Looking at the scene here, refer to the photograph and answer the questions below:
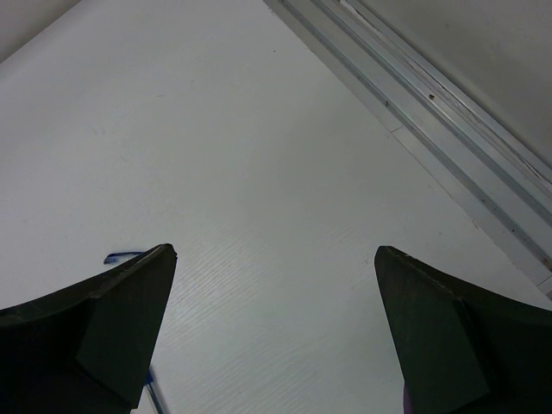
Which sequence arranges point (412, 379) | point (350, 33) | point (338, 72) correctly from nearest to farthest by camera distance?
point (412, 379) < point (338, 72) < point (350, 33)

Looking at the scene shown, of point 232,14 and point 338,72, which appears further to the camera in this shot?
point 232,14

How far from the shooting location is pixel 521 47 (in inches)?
11.99

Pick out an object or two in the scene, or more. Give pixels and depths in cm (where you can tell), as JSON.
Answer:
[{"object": "metal rail", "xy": [448, 129], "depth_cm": 35.6}, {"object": "small curved blue scrap", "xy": [122, 257]}]

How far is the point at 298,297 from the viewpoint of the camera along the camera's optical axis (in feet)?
1.07

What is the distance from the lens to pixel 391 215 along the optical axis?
0.33 meters

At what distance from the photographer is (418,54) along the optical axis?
1.278ft

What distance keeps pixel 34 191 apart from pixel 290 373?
1.266 feet

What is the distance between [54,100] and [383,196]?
0.45 m

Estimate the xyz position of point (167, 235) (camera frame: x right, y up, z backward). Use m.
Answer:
(-0.116, -0.032, -0.375)

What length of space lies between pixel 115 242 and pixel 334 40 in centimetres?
35.3

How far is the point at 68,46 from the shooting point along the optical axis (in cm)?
48.9

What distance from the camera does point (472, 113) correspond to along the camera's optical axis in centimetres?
35.9

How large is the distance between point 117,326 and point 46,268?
0.38 m

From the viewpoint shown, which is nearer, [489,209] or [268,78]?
[489,209]

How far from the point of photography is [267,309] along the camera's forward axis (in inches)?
13.01

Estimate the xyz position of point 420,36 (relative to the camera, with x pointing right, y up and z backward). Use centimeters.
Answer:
(17.4, 19.9, -39.6)

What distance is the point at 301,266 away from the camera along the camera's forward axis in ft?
1.09
